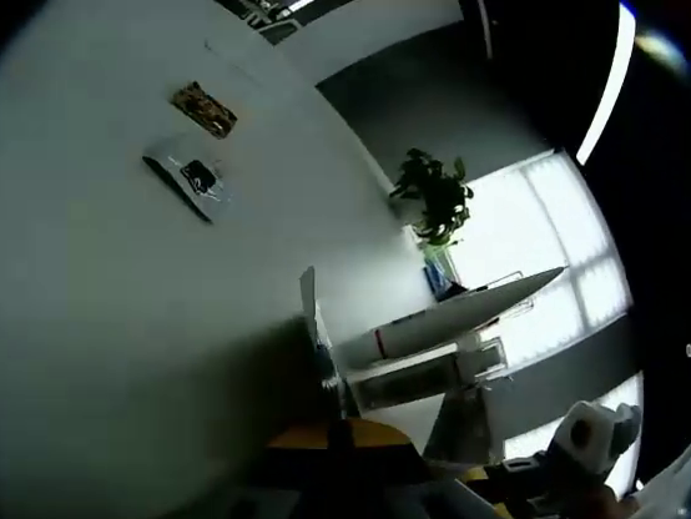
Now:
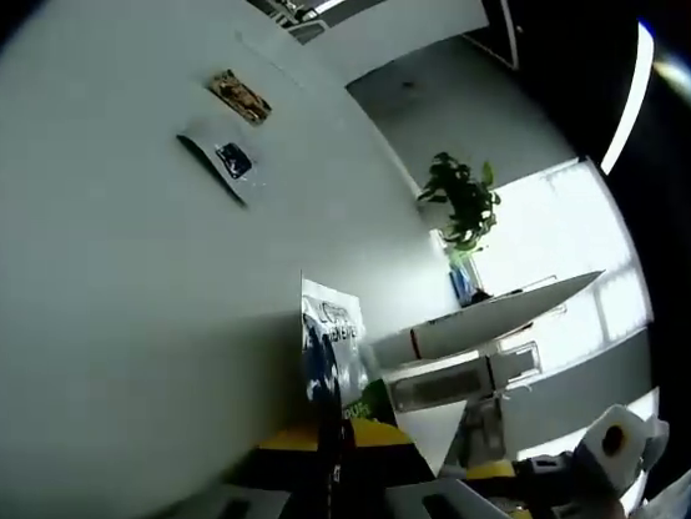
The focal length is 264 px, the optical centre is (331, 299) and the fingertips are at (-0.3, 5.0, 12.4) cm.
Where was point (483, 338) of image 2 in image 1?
[447, 336]
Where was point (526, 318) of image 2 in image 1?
[491, 315]
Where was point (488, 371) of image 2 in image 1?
[454, 367]
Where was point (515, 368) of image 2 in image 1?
[481, 364]
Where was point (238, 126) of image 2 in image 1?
[203, 141]
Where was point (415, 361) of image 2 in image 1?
[382, 360]
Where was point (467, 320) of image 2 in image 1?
[429, 319]
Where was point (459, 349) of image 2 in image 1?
[424, 348]
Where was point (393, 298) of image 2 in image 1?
[363, 299]
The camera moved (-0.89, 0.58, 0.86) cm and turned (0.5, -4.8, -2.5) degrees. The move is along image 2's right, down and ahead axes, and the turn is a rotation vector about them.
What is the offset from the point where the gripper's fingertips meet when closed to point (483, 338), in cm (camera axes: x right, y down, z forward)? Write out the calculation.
Same point in image 1: (447, 336)
Lens distortion: too large to triangulate
Depth by eye ≈ 16.4 cm
Right of the camera ≈ 10.8 cm
Down from the camera ≈ 2.8 cm
From the fingertips = (right, down, depth) - fingertips = (10.8, 2.8, 16.4) - (-0.3, 5.0, 12.4) = (11.1, -2.2, 4.0) cm
Between the fingers? no
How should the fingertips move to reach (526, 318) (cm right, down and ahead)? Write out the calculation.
Same point in image 1: (491, 315)
Lens distortion: too large to triangulate
Depth by eye ≈ 14.3 cm
Right of the camera ≈ 13.2 cm
Down from the camera ≈ 1.3 cm
From the fingertips = (right, down, depth) - fingertips = (13.2, 1.3, 14.3) - (-0.3, 5.0, 12.4) = (13.5, -3.7, 1.9) cm
Between the fingers? no
